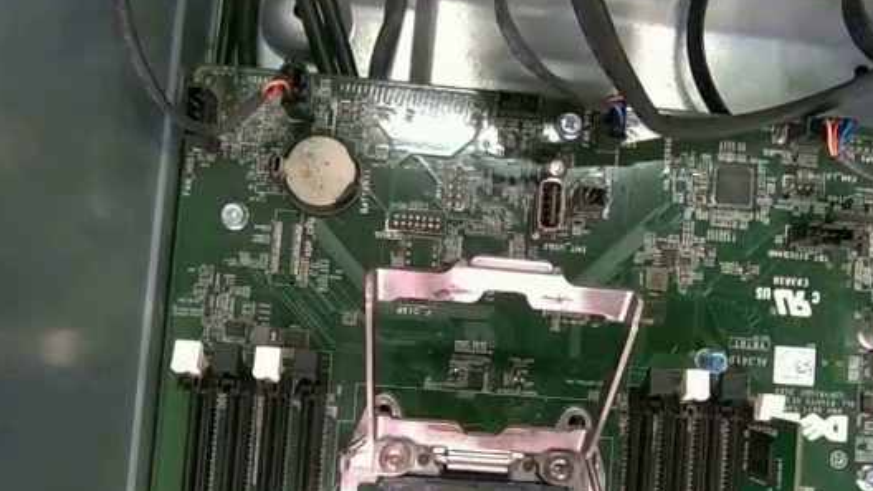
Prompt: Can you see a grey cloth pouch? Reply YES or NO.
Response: NO

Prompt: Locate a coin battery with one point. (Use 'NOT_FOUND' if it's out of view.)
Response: (x=316, y=171)

